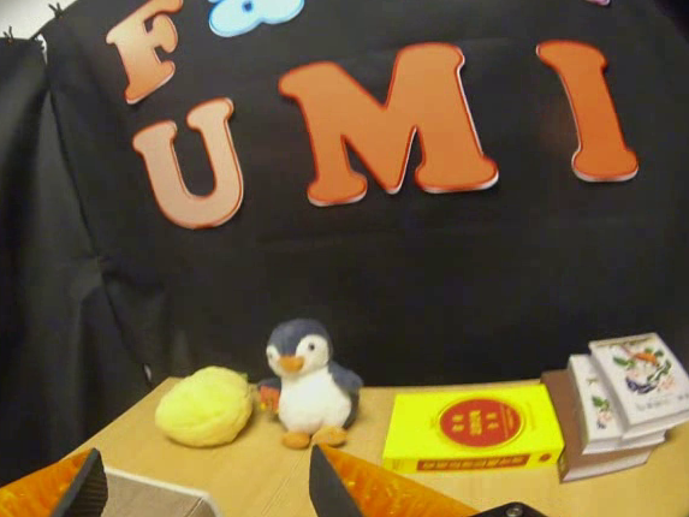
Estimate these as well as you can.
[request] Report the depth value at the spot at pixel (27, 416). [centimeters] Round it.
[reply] 71 centimeters
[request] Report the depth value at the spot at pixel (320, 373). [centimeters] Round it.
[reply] 57 centimeters
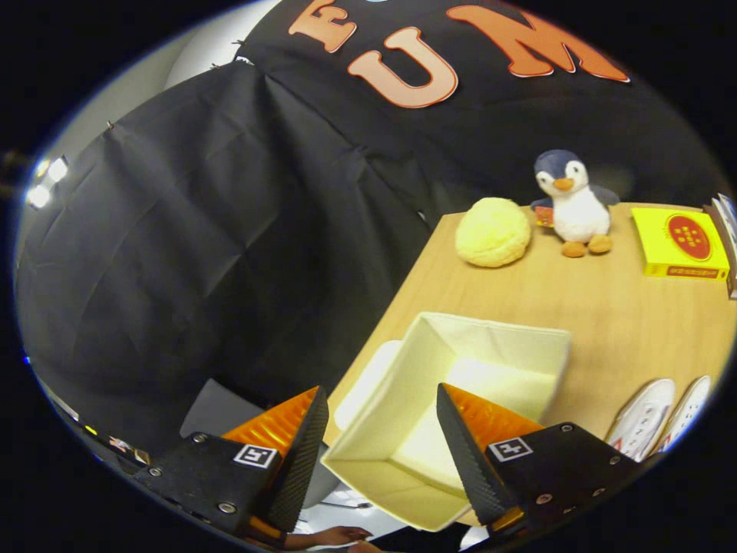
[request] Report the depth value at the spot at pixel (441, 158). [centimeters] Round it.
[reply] 74 centimeters
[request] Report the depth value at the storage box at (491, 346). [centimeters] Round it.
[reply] 28 centimeters
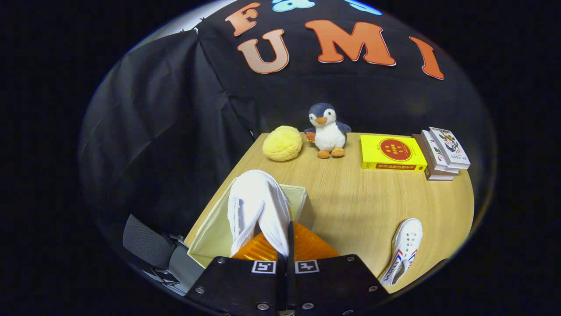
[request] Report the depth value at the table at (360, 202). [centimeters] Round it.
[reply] 36 centimeters
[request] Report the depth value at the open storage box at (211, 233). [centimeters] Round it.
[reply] 25 centimeters
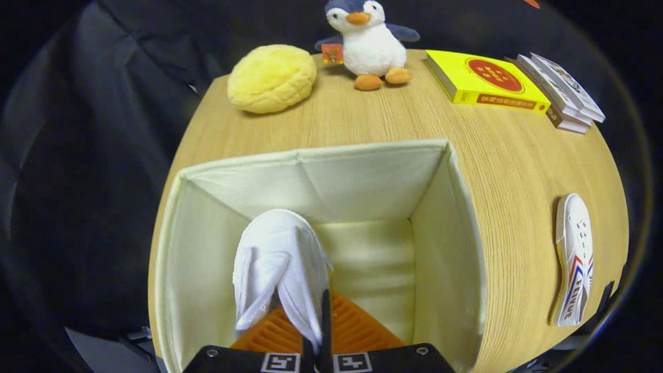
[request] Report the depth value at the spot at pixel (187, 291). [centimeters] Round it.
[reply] 13 centimeters
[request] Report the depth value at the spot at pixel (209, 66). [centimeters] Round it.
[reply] 62 centimeters
